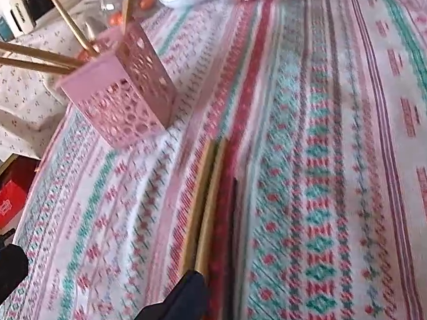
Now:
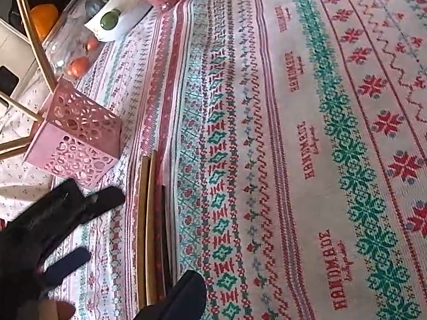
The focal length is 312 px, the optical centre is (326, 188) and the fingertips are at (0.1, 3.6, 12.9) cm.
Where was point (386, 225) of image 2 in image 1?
out of view
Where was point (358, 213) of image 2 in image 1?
out of view
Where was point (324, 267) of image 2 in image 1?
out of view
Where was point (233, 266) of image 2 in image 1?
[334, 289]
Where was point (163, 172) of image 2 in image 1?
[238, 165]
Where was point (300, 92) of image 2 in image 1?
[418, 140]
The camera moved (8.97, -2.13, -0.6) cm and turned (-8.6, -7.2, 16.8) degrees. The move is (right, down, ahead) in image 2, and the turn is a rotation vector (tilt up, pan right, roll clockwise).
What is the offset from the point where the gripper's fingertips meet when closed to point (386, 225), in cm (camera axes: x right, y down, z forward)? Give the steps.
Match in image 1: out of view, so can't triangulate
Depth ≈ 14.2 cm
Right of the camera = (x − centre x) × depth ÷ focal length = (386 − 326) × 14.2 ÷ 312 = 2.7 cm
Down from the camera = (y − centre y) × depth ÷ focal length = (225 − 188) × 14.2 ÷ 312 = 1.7 cm
From the fingertips = (right, down, depth) − fingertips = (2.7, 1.7, 14.2) − (0.1, 3.6, 12.9) = (2.6, -1.9, 1.3) cm
Is that point where the fingertips would close? no
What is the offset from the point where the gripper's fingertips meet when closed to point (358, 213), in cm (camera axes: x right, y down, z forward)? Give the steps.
Match in image 1: out of view, so can't triangulate
Depth ≈ 15.0 cm
Right of the camera = (x − centre x) × depth ÷ focal length = (358 − 326) × 15.0 ÷ 312 = 1.5 cm
Down from the camera = (y − centre y) × depth ÷ focal length = (213 − 188) × 15.0 ÷ 312 = 1.2 cm
From the fingertips = (right, down, depth) − fingertips = (1.5, 1.2, 15.0) − (0.1, 3.6, 12.9) = (1.4, -2.4, 2.1) cm
Is that point where the fingertips would close? no
